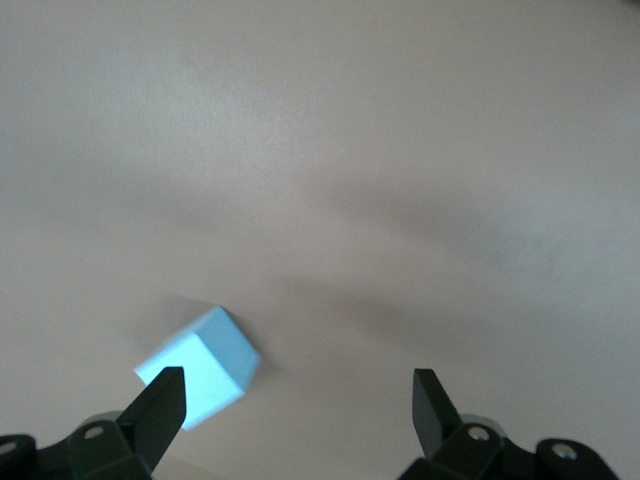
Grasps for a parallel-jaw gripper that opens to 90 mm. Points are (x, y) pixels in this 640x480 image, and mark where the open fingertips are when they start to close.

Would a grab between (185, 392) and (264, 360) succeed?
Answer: Yes

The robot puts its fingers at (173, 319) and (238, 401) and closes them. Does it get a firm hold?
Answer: Yes

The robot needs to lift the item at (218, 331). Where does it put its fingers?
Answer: [[180, 317], [236, 400]]

